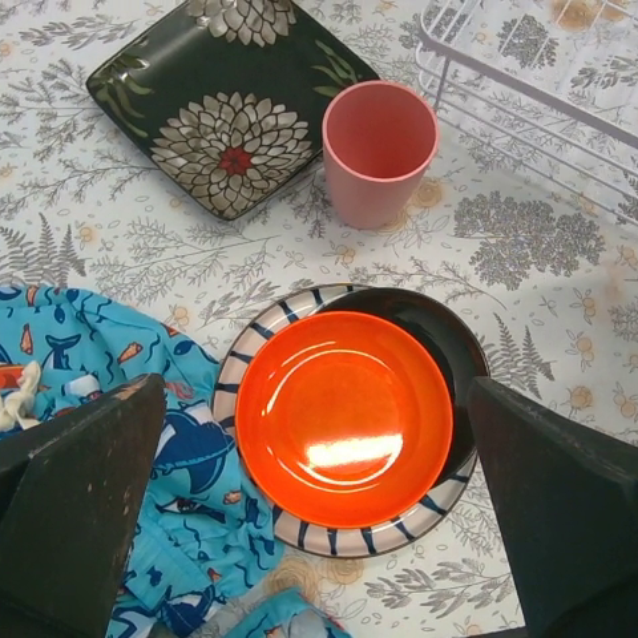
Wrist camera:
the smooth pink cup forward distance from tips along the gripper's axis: 11.0 inches
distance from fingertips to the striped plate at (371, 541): 10.3 inches
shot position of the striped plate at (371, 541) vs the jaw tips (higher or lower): lower
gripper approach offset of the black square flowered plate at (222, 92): 14.7 inches
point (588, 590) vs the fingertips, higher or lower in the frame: lower
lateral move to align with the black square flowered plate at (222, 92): 3.5 inches left
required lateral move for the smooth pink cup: right
